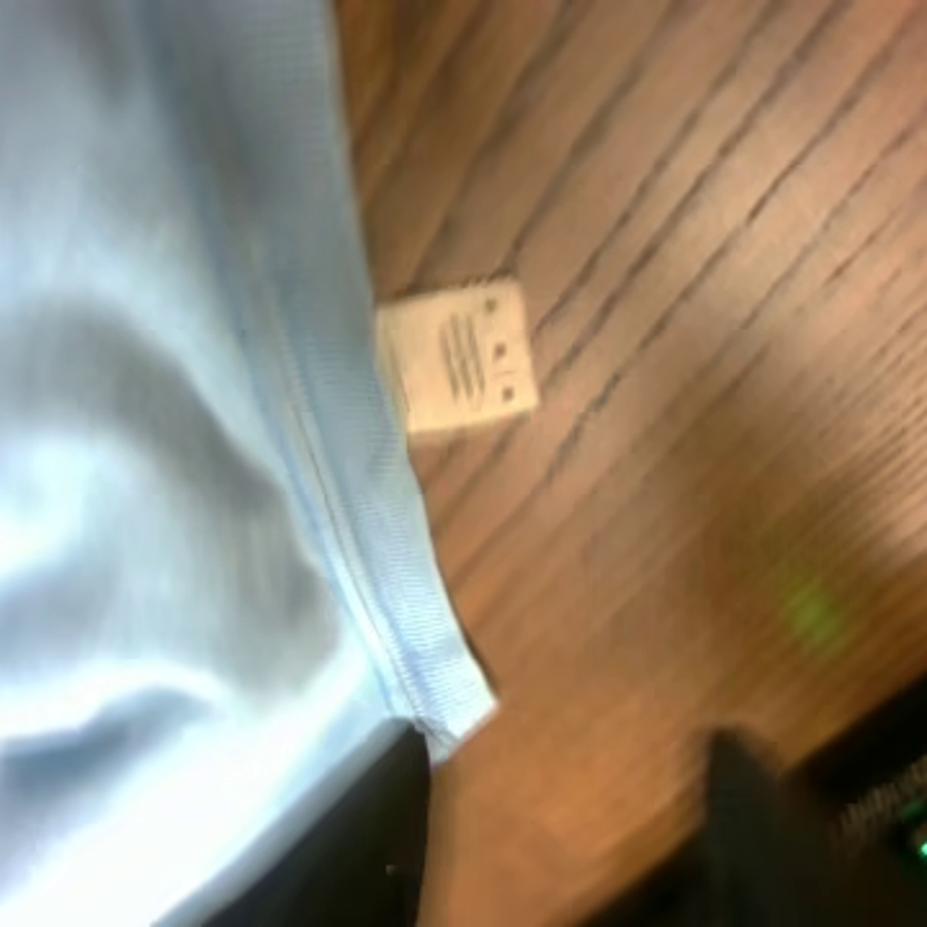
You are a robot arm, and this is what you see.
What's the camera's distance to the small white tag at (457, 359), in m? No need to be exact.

about 0.14 m

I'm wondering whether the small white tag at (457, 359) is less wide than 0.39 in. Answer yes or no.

no

